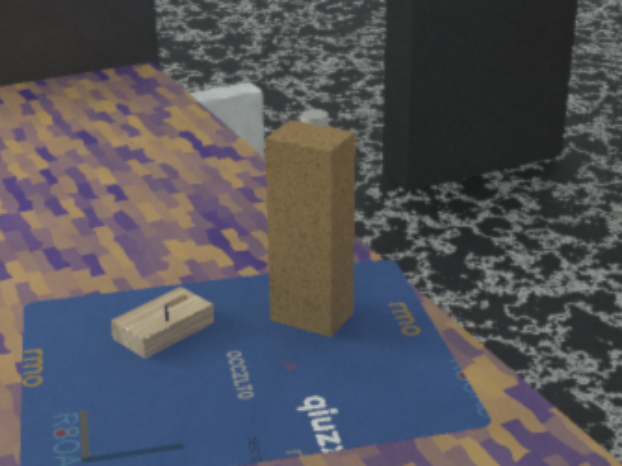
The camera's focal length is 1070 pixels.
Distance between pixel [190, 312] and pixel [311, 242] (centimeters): 14.9
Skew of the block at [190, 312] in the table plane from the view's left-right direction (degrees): 46
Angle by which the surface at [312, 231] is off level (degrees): 90
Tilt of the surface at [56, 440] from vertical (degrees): 90
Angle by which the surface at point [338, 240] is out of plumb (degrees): 0
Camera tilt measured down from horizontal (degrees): 28
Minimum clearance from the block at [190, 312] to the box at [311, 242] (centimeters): 5.9
